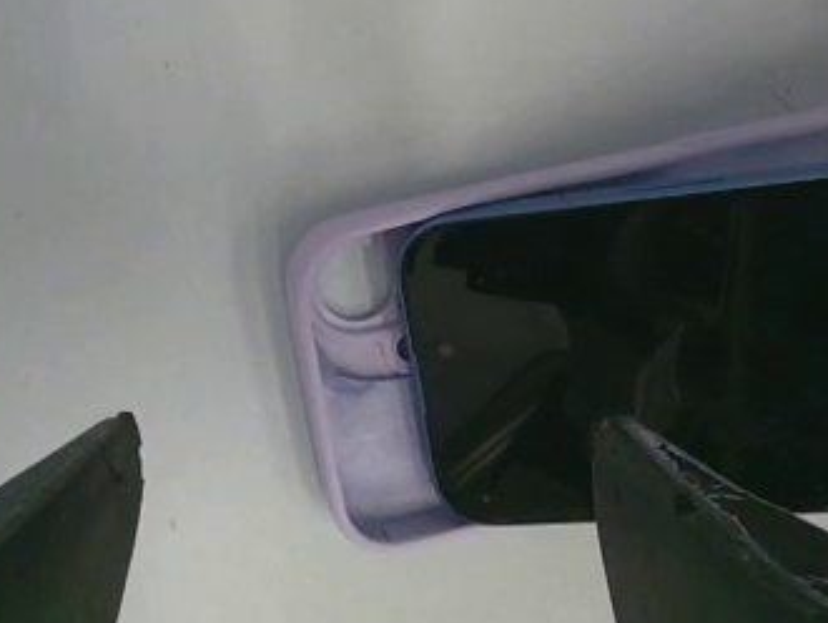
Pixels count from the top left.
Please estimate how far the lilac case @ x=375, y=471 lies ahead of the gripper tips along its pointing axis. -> 2.9 centimetres
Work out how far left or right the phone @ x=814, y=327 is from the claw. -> right by 9.1 centimetres
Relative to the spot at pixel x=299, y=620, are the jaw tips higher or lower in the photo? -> higher
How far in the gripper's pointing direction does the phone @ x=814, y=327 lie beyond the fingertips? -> 4.1 centimetres
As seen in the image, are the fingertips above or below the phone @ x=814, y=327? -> below
